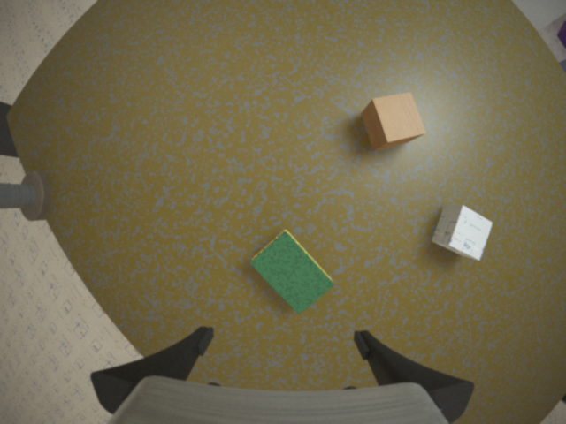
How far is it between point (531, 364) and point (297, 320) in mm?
568

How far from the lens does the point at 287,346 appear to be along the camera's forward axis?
13.45 inches

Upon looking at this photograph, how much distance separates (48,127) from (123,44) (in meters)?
0.21

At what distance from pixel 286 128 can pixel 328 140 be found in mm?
57

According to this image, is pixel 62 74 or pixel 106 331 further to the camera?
pixel 106 331

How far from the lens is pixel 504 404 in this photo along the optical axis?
13.41 inches

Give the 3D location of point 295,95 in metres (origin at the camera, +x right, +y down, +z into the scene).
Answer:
(0.017, -0.154, 0.331)

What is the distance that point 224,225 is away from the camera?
0.34m

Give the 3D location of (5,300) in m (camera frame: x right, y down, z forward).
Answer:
(-1.979, 0.634, 1.079)

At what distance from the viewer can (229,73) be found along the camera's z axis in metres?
0.33

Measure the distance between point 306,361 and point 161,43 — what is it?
1.744 ft

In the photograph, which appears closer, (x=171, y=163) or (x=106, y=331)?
(x=171, y=163)

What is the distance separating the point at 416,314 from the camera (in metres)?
0.34

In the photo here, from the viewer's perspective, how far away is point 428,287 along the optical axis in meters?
0.34

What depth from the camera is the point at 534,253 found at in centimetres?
33.0

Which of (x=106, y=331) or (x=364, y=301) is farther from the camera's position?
(x=106, y=331)

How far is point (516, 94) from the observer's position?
0.32 m
